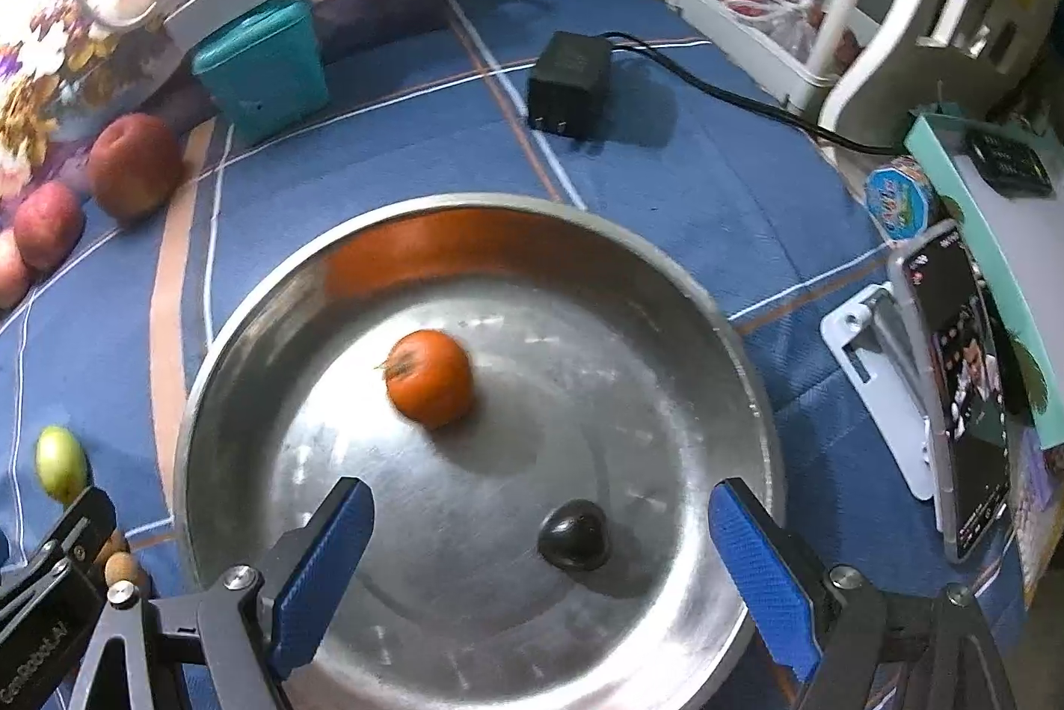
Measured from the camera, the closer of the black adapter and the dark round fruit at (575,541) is the dark round fruit.
